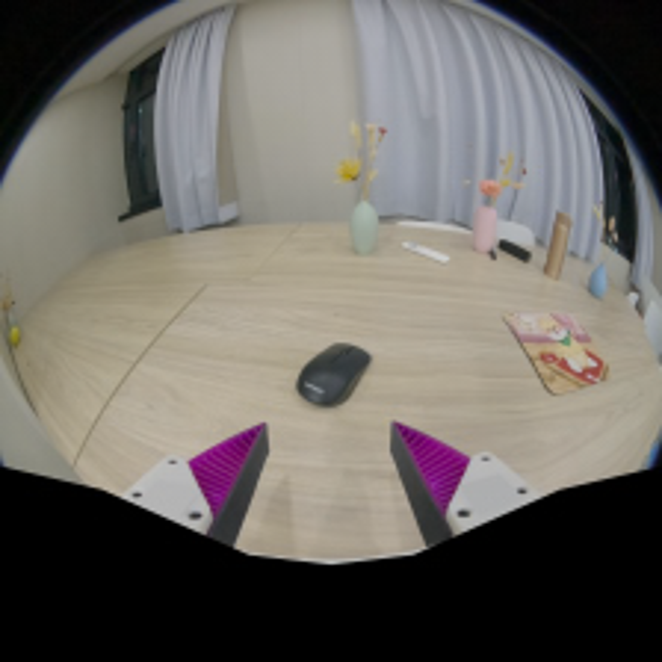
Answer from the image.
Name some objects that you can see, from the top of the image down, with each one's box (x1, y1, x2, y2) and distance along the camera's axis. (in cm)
1. yellow flower: [337, 160, 361, 183], 49.8 cm
2. orange flower: [479, 180, 502, 198], 50.8 cm
3. light green vase: [352, 201, 378, 254], 56.0 cm
4. pink vase: [473, 207, 496, 254], 58.8 cm
5. white chair: [496, 219, 535, 248], 104.6 cm
6. black computer mouse: [298, 343, 369, 408], 27.9 cm

